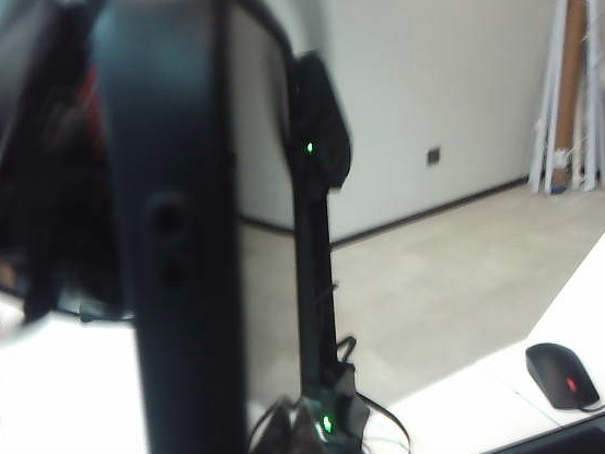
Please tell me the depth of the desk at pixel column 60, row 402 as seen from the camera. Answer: Its depth is about 77.2 cm.
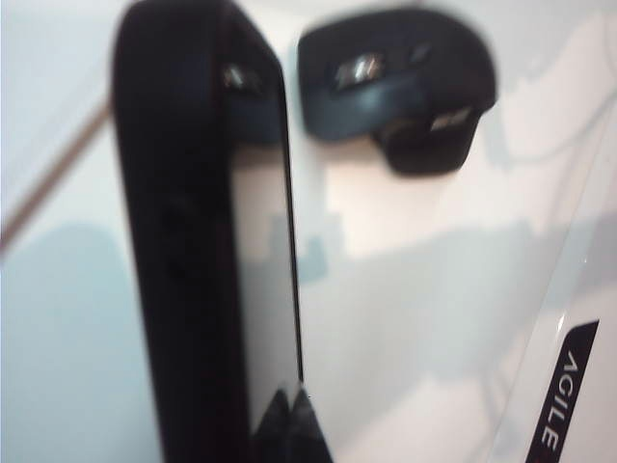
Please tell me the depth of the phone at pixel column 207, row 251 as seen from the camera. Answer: Its depth is about 6.5 cm.
